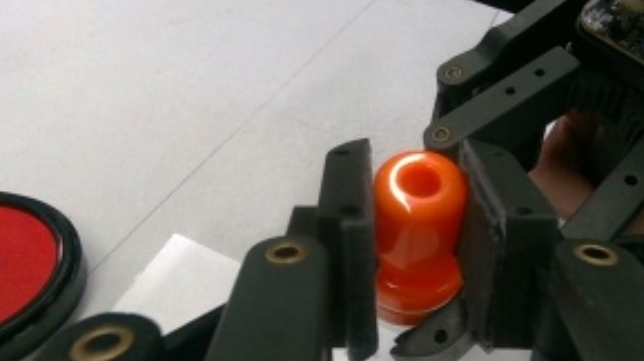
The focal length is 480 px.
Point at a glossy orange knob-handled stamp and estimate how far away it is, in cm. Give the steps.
Location: (417, 179)
Edges: (420, 152), (420, 319)
Apparent size = 319 - 152 = 167 px
Physical size: about 3.7 cm
Distance from the camera = focal length * physical size / apparent size = 480 * 3.7 / 167 = 10.6 cm
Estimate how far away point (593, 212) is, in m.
0.114
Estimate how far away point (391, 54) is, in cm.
33.0
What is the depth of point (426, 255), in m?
0.102
